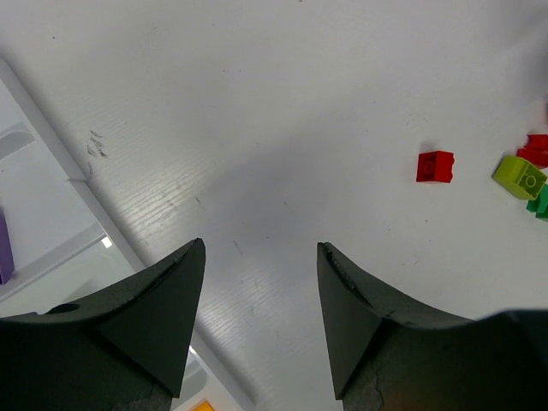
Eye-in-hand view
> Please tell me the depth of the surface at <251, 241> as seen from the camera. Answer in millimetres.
334
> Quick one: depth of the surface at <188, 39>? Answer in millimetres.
314
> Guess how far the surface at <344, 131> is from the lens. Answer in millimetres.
349
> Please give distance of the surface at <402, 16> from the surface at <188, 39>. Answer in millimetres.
228
